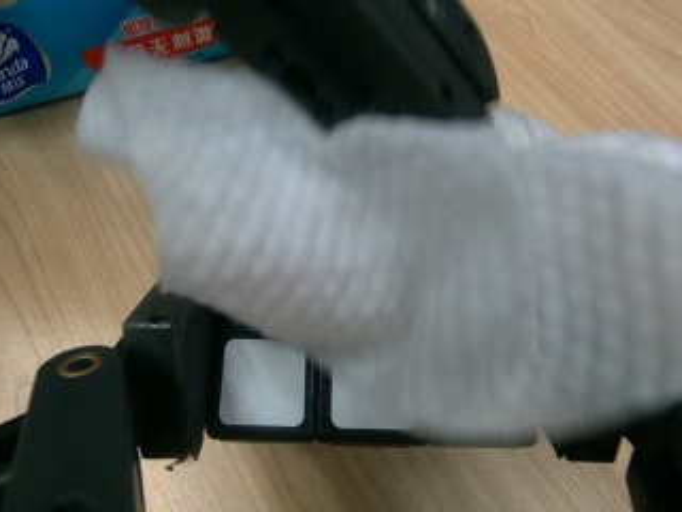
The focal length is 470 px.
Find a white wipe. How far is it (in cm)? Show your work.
Location: (461, 289)
Endpoints: (392, 424), (441, 121)
Span in pixels = sqrt((441 - 392)**2 + (424 - 121)**2) = 307 px
Real span ~ 4.9 cm
Distance from the camera = focal length * real span / span in pixels = 470 * 4.9 / 307 = 7.5 cm
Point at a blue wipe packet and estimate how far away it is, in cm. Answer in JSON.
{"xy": [3, 65], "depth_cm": 18.0}
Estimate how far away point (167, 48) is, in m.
0.199
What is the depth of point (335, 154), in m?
0.071
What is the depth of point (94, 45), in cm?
18.6
